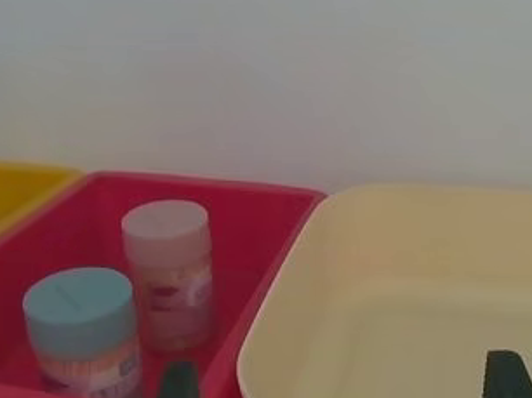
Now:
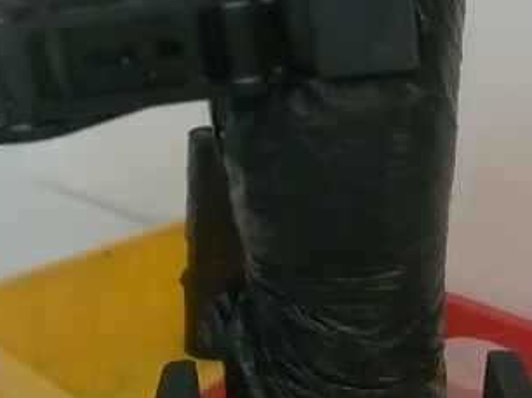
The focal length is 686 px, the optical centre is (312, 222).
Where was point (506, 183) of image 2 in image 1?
[175, 61]
